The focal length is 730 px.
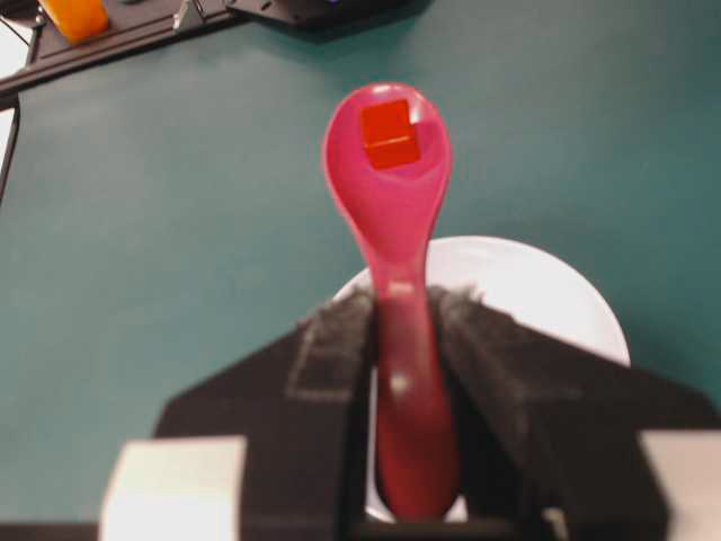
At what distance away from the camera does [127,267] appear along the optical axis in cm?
50.1

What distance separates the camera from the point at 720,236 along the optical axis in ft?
1.334

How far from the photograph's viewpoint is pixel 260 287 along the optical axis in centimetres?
46.4

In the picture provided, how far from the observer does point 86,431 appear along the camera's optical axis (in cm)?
43.5

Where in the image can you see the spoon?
[395,224]

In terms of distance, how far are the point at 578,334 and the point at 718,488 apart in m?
0.288

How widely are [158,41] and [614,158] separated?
1.316ft

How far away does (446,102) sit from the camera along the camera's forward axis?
1.698 ft

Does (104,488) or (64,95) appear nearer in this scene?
(104,488)

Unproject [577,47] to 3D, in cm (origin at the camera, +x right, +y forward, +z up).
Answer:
(15.6, 51.6, 16.4)

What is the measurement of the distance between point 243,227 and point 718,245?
11.48 inches

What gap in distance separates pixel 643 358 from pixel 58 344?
357mm

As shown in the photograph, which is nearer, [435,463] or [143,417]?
[435,463]

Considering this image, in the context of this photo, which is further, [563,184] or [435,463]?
[563,184]

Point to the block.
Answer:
[391, 132]

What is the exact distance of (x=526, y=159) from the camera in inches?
18.53

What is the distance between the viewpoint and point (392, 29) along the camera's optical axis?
57.8 centimetres

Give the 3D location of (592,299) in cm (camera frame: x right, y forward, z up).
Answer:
(10.9, 33.7, -0.8)

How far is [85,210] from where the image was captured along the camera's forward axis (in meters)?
0.544

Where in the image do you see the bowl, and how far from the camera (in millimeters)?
[530, 292], 369 millimeters
